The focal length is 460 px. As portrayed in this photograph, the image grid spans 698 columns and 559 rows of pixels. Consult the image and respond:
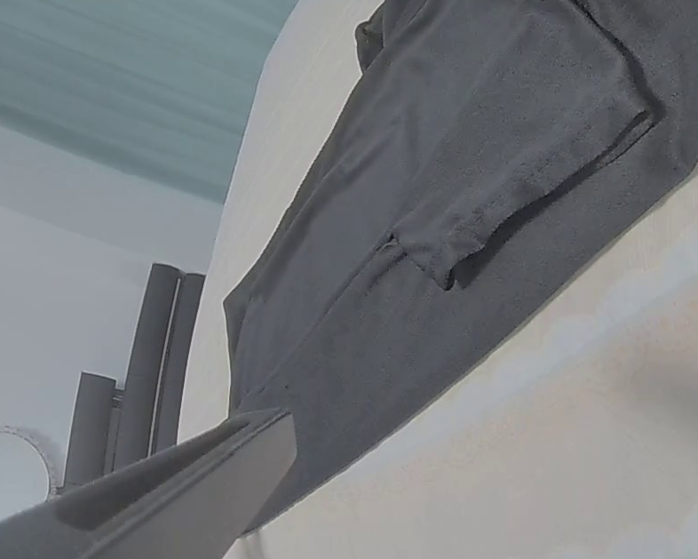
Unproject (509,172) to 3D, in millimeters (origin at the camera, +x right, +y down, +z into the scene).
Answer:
(67, -45, 184)

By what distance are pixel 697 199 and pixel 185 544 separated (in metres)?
0.157

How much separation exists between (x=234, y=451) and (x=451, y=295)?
15.1cm

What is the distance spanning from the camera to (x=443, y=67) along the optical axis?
0.290m

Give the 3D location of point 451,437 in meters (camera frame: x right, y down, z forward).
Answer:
(0.044, 0.074, 0.209)

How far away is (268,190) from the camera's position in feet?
2.356

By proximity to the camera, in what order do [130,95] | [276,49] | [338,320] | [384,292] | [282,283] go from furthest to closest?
[130,95]
[276,49]
[282,283]
[338,320]
[384,292]

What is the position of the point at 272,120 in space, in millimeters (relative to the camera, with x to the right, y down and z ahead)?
(-163, -309, 908)

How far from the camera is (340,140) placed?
0.430 meters

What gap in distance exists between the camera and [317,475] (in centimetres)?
32.0

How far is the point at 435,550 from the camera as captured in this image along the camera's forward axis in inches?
8.06

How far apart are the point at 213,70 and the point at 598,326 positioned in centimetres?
214.6

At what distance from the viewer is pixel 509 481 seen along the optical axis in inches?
6.74

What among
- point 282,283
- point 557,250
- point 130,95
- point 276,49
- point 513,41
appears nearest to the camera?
point 557,250

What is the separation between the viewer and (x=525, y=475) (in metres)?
0.164

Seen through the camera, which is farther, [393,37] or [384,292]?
[393,37]

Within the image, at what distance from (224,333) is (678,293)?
2.284ft

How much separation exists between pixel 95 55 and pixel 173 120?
484 millimetres

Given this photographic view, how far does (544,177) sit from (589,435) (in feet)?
0.321

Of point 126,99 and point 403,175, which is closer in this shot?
point 403,175

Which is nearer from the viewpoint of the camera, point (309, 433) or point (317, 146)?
point (309, 433)

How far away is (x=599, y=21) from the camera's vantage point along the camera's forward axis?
0.156m

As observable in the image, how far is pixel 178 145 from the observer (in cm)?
236.7
